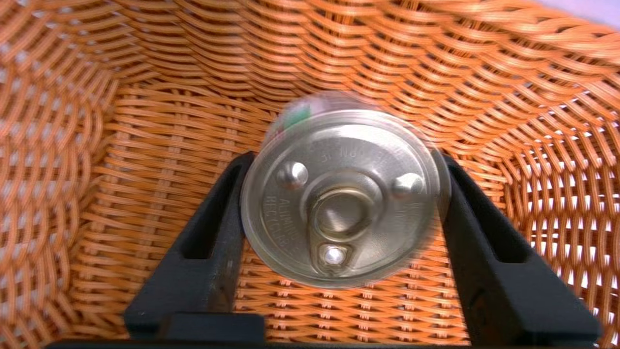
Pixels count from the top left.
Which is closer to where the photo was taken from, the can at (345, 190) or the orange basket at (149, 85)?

the can

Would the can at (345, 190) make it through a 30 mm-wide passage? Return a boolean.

false

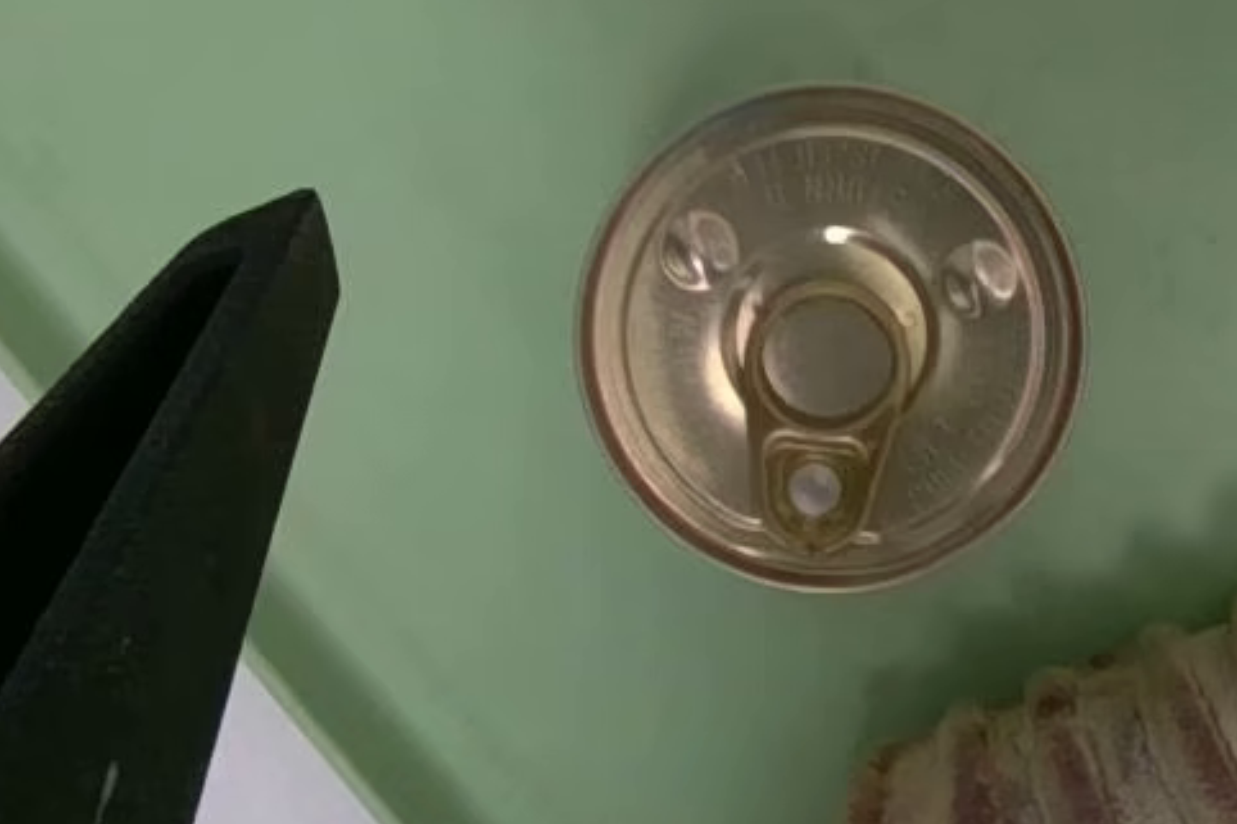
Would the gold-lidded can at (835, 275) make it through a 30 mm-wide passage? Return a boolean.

false

